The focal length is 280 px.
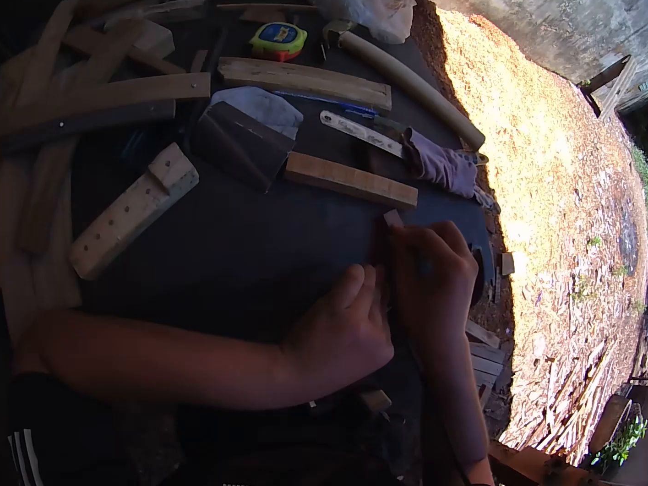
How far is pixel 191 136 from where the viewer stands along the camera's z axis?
254 mm

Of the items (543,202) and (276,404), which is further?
(543,202)

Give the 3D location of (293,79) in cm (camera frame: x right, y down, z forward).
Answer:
(-3.4, -19.7, 29.7)

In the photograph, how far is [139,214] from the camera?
0.717ft

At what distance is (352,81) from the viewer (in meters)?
0.317

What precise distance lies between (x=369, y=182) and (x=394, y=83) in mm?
186

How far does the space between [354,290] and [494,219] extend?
132.8cm

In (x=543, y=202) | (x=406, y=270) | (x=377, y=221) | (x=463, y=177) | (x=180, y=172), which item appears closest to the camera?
(x=180, y=172)

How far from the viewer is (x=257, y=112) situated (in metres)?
0.285

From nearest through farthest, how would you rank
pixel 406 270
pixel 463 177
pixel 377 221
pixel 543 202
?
pixel 406 270 → pixel 377 221 → pixel 463 177 → pixel 543 202

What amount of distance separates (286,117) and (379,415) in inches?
17.69

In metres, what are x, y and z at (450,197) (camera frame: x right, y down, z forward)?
(0.168, -0.059, 0.344)

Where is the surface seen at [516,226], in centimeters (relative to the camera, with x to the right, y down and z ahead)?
(107.8, -8.7, 129.9)

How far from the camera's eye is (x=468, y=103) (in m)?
1.276

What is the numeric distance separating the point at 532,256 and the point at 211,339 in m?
1.746

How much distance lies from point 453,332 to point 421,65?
1.457 m

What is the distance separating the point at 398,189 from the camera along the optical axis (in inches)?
11.74

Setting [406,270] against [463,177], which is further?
[463,177]

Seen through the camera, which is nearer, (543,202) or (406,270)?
(406,270)

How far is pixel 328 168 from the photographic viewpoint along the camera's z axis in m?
0.278

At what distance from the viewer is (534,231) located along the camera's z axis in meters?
1.342

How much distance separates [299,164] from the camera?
0.270m

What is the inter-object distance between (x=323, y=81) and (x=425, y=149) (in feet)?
0.487
